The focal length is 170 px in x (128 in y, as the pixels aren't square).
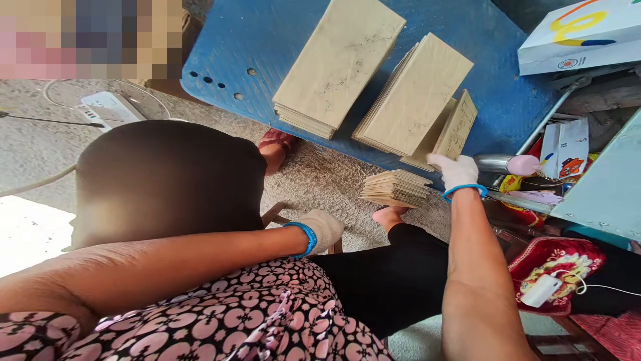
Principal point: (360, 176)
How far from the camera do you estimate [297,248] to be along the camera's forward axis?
0.231 m

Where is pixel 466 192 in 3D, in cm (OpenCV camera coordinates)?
(19.3, 3.8, 30.6)

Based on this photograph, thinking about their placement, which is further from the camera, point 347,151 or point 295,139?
point 295,139

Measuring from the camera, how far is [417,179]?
442mm

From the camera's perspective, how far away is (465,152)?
1.593 ft

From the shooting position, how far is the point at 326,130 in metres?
0.322

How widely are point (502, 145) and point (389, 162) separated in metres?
0.375

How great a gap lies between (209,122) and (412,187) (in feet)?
2.140

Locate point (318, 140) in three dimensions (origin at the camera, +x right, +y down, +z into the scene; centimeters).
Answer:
(-10.1, -11.6, 40.6)

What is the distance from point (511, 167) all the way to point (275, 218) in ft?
2.191

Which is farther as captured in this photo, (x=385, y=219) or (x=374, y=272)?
(x=385, y=219)

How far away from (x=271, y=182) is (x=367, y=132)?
0.458m

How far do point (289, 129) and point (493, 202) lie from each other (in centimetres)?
101.7

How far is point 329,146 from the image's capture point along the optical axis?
417mm

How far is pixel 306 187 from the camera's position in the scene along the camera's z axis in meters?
0.623

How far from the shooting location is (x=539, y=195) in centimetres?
76.4

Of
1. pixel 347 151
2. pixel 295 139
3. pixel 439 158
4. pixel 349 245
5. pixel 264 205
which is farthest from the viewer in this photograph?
pixel 349 245

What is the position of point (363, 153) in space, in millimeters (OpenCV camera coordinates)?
(8, -77, 436)

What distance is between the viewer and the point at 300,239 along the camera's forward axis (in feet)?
0.763

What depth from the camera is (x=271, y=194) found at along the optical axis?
0.606 metres

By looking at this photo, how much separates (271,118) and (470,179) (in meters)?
0.445

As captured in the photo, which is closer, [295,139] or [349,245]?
[295,139]

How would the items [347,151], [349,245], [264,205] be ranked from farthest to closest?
[349,245] > [264,205] > [347,151]
